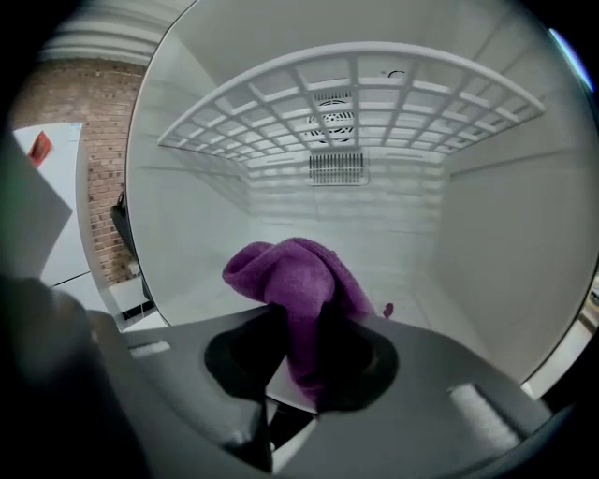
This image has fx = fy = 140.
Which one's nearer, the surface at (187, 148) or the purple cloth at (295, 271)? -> The purple cloth at (295, 271), I think.
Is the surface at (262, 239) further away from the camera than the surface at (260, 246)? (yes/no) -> yes
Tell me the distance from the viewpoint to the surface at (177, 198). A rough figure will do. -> About 6 inches from the camera.
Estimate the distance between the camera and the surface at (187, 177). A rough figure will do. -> Estimated at 6 inches.
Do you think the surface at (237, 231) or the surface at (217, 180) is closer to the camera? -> I'd say the surface at (217, 180).
